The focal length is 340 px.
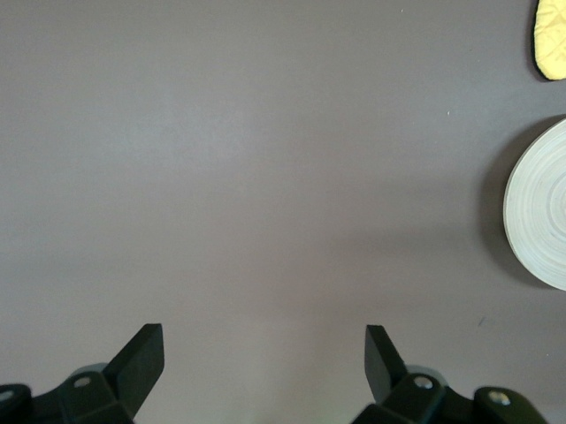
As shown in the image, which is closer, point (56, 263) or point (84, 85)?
point (84, 85)

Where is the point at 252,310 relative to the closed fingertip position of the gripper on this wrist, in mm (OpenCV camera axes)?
(-52, 114, 475)

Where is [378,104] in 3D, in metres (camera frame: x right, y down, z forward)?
(0.155, -0.185, 0.568)

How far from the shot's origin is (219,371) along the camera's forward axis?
663mm

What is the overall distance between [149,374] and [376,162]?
0.518 metres

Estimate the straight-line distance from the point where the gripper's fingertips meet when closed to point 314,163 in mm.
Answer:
454

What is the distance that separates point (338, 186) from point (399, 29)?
0.888 feet

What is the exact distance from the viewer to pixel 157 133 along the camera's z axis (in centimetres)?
59.3

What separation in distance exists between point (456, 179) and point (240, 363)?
52.0cm

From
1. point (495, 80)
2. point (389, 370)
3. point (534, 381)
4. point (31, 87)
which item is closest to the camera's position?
point (389, 370)

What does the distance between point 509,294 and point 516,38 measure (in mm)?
432

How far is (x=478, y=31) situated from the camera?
0.543 meters

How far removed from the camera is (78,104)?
23.28 inches

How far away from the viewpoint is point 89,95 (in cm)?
58.8

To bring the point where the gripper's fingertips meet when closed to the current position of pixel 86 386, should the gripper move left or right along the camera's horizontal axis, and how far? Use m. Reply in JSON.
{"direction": "left", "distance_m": 0.050}

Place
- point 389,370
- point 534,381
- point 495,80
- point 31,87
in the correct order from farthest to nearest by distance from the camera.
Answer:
point 534,381 > point 31,87 > point 495,80 > point 389,370

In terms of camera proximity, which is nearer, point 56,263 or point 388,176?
point 388,176

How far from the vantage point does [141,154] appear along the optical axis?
0.600 metres

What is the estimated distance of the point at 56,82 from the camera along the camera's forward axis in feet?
1.925

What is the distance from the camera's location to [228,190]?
1.978ft

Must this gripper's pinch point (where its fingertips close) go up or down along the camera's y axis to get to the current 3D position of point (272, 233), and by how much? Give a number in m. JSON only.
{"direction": "up", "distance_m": 0.031}

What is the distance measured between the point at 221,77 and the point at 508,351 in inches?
28.01

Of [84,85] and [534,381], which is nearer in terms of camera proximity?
[84,85]

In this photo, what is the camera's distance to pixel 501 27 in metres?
0.541

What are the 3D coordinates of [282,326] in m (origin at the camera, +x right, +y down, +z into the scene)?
(-0.006, 0.207, 0.641)

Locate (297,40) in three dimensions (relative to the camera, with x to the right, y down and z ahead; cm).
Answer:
(1.9, -28.7, 55.7)

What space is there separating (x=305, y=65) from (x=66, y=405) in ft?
1.852
